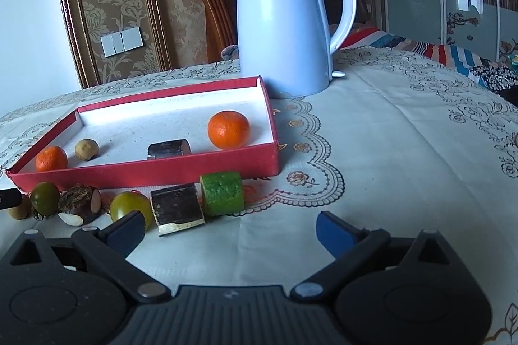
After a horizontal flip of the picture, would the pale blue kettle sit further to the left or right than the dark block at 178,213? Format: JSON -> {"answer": "left"}
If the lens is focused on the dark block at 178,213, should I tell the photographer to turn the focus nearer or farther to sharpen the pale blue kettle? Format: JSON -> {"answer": "farther"}
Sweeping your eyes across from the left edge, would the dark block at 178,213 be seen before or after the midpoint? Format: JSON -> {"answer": "before"}
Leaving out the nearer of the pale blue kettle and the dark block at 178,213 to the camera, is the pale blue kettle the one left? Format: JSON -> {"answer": "yes"}
